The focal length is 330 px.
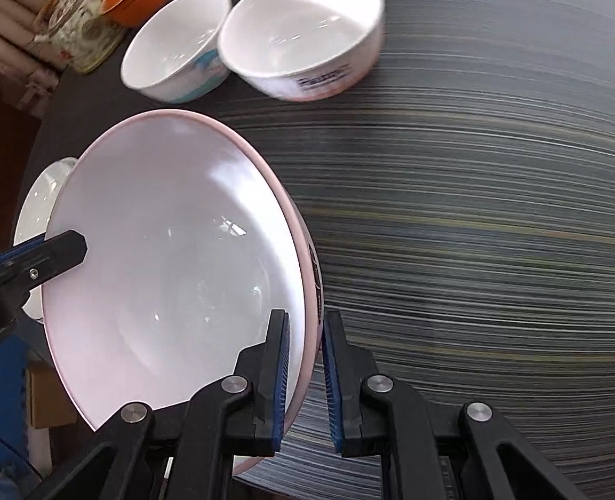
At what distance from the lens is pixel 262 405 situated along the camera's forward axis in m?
0.075

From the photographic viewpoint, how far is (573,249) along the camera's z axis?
156 millimetres

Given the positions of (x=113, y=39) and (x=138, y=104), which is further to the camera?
(x=113, y=39)

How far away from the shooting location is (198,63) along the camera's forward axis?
0.201m

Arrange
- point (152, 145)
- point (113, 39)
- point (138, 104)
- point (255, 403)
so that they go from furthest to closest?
point (113, 39) > point (138, 104) > point (152, 145) > point (255, 403)

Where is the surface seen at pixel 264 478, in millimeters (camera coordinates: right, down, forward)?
(-30, 166, 196)

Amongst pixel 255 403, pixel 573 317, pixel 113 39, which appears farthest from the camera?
pixel 113 39

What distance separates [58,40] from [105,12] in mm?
100

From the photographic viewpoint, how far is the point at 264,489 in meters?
0.195

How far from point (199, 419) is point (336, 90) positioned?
19.2 cm

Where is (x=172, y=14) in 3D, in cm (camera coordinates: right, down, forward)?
(-12.6, -22.0, 23.2)

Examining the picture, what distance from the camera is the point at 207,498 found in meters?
0.044

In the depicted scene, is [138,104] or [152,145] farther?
[138,104]

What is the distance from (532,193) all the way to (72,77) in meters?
0.624

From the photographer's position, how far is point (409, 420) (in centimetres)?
6.4

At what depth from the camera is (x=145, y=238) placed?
6.24 inches

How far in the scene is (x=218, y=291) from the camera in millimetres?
161

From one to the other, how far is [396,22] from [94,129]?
0.354 metres

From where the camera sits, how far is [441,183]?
0.190m

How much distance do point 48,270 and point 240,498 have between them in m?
0.277

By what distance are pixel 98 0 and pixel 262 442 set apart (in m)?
0.518

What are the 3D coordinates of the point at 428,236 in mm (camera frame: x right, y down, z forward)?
(72, -8, 189)

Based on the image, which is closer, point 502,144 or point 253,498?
point 502,144
